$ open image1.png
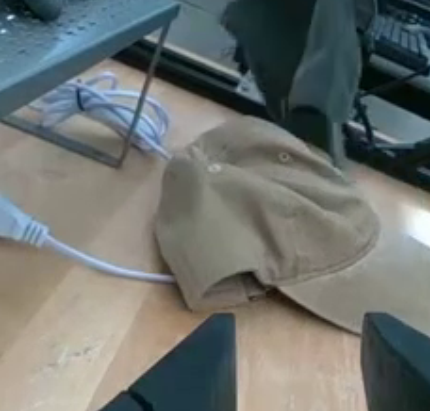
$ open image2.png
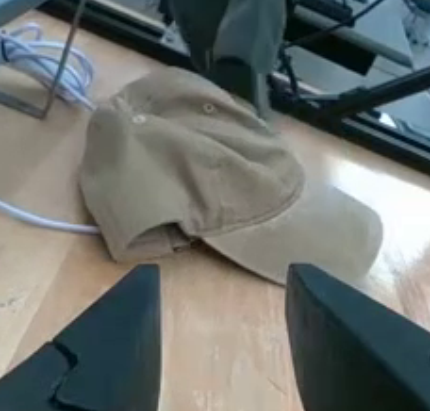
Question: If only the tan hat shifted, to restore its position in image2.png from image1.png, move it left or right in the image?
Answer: Left

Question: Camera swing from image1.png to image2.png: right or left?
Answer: Right

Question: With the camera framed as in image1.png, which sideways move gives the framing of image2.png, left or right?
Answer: Right

